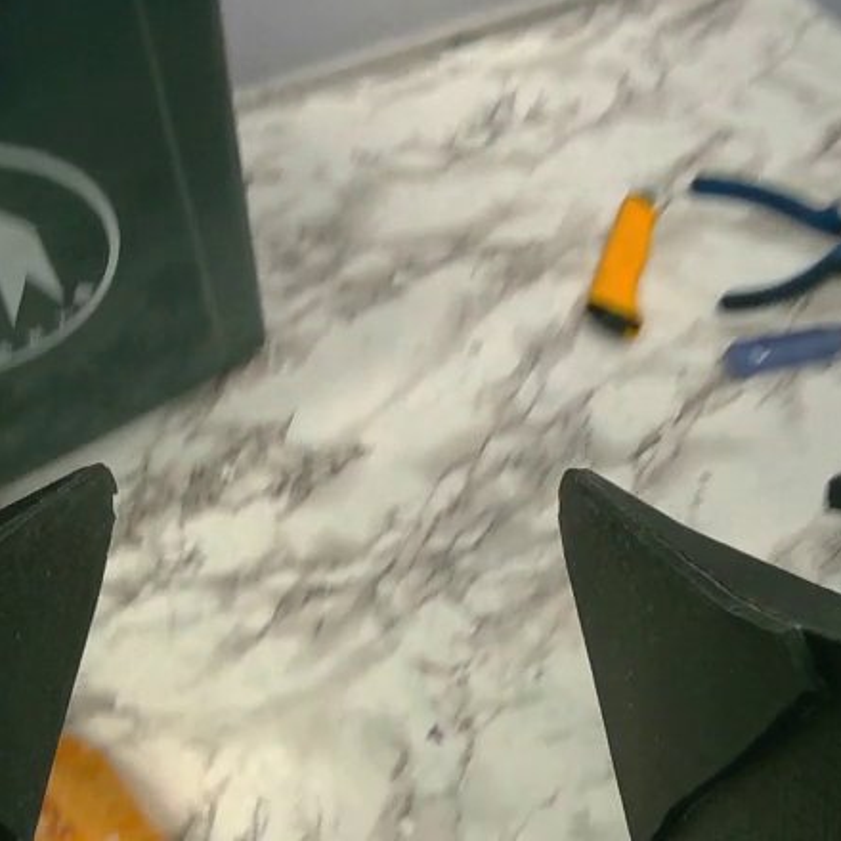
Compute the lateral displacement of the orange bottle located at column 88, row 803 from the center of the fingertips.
About 121 millimeters left.
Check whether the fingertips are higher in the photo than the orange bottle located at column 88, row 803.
Yes.
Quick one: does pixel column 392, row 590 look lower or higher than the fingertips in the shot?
In the shot, pixel column 392, row 590 appears lower than the fingertips.
